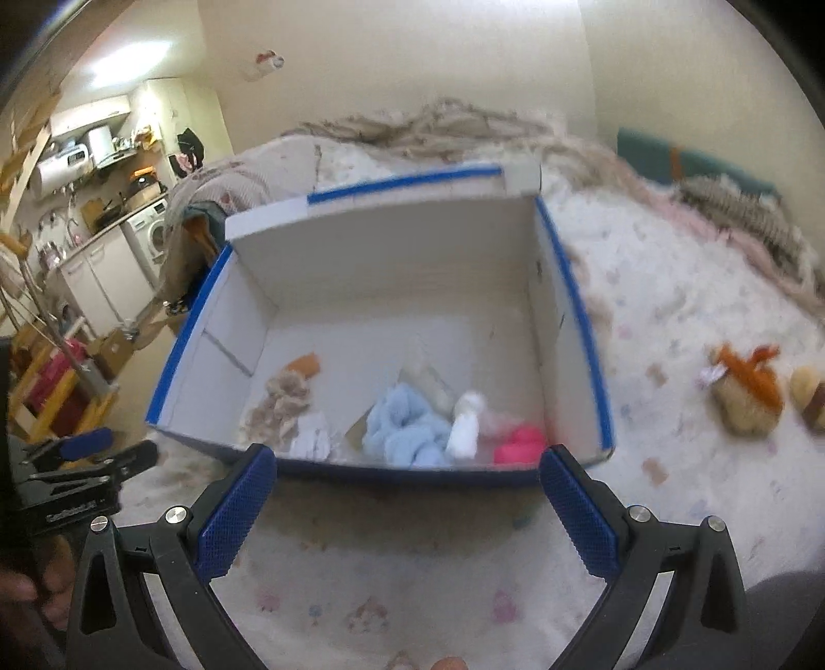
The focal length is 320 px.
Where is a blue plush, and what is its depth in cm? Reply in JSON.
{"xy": [405, 433], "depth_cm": 22.0}
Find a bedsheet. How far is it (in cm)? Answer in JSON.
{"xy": [342, 578], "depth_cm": 19.7}
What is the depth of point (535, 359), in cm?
29.3
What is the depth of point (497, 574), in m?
0.183
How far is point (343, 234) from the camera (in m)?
0.303
